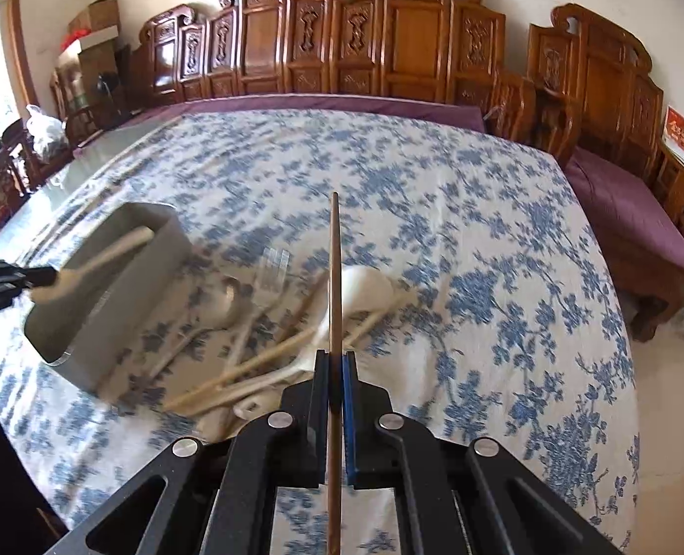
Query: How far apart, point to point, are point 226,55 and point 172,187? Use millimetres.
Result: 1265 mm
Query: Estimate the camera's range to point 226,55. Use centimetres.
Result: 115.2 cm
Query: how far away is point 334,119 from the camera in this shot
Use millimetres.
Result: 574 mm
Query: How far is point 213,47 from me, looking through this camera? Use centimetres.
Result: 113.8 cm
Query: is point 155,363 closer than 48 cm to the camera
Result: yes
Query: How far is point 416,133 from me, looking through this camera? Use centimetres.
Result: 52.0 cm
